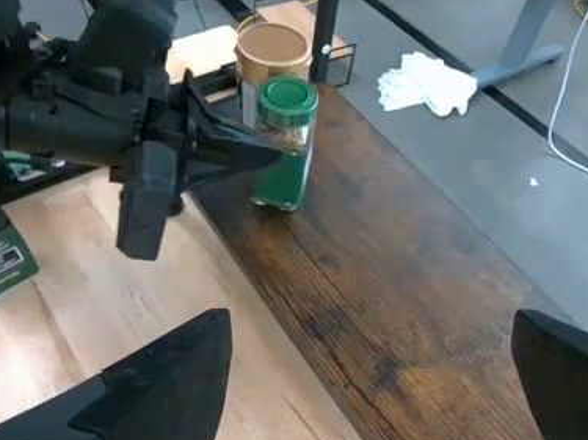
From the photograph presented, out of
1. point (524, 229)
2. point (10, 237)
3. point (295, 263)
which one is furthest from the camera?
point (524, 229)

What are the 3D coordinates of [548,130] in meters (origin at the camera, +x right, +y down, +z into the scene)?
(1.052, -0.370, 2.033)

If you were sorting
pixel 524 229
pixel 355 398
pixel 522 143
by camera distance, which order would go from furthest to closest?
1. pixel 522 143
2. pixel 524 229
3. pixel 355 398

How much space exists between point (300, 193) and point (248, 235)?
0.057m

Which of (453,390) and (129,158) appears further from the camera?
(453,390)

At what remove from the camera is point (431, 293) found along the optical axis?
403mm

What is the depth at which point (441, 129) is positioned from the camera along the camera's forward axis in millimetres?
1981

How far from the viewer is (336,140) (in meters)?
0.511

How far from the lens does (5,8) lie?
0.737 feet

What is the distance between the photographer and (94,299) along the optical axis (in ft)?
1.650

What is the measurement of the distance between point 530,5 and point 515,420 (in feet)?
6.760

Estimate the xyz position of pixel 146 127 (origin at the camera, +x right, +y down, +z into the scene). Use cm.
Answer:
(-8.3, -5.2, 29.5)

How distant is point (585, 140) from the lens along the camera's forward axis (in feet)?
6.639

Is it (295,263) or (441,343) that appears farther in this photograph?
(295,263)

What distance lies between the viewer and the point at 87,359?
463mm

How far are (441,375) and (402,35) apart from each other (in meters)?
2.279

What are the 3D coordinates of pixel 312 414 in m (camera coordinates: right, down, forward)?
(0.017, 0.175, 0.445)

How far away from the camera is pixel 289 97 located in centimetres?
38.2

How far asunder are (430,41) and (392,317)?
223.0 cm

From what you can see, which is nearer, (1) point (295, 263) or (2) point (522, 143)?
(1) point (295, 263)

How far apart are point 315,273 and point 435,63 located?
78.73 inches

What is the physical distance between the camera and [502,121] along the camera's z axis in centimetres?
205.1

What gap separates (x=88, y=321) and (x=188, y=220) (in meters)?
0.152
